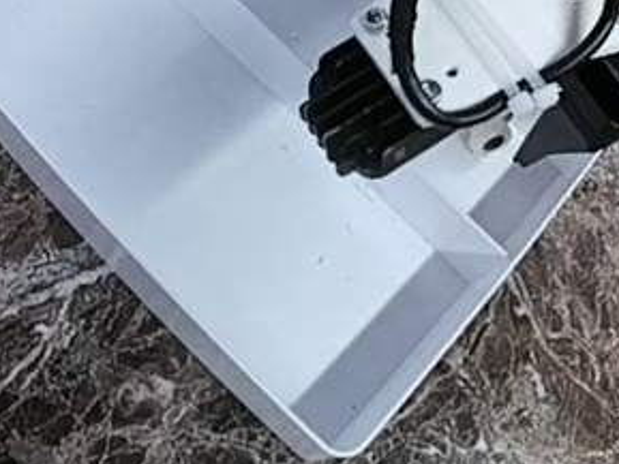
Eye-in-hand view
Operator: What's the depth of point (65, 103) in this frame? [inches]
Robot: Around 11 in.
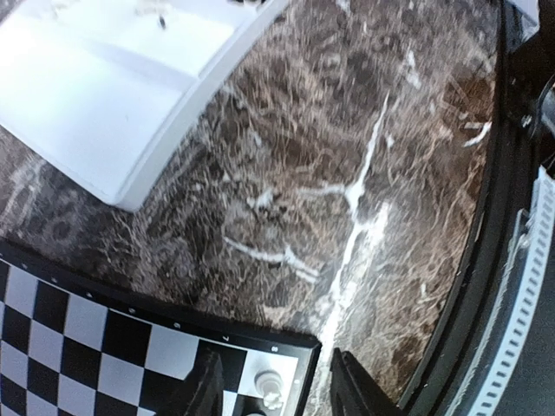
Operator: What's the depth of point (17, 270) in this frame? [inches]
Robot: Around 6 in.
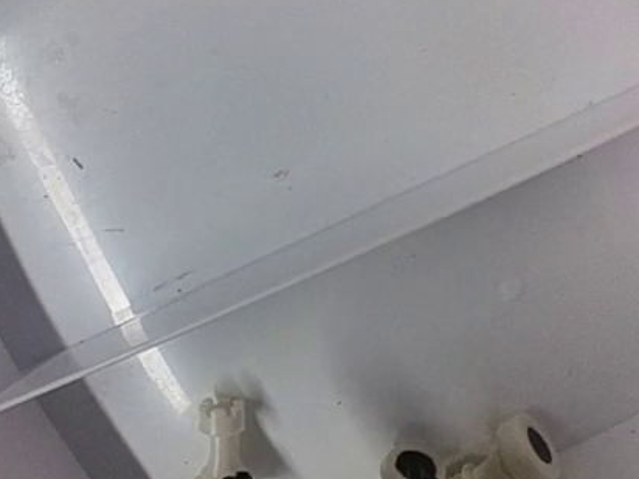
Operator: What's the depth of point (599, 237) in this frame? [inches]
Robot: Around 4 in.
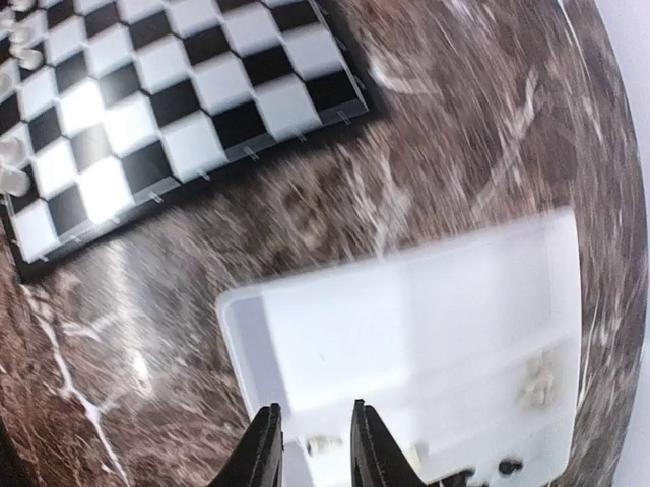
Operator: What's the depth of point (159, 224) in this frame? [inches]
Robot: Around 8 in.
